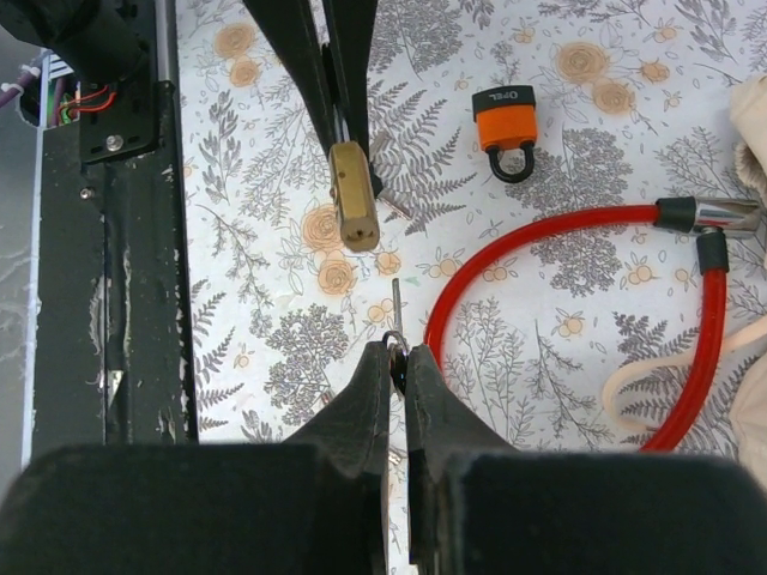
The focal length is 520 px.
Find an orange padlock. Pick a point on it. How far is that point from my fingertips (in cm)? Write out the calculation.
Where the fingertips would meet: pixel (401, 357), depth ≈ 14.9 cm
Orange padlock: pixel (502, 104), depth ≈ 37.8 cm
Forward = object depth - fingertip depth = 37.8 - 14.9 = 22.9 cm
Right of the fingertips ≈ 7.3 cm
Down from the fingertips ≈ -15.6 cm
Distance = sqrt(forward^2 + right^2 + down^2) = sqrt(22.9^2 + 7.3^2 + (-15.6)^2) = 28.7 cm
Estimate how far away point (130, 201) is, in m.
0.429
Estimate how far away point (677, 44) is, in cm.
39.7
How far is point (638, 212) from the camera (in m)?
0.349
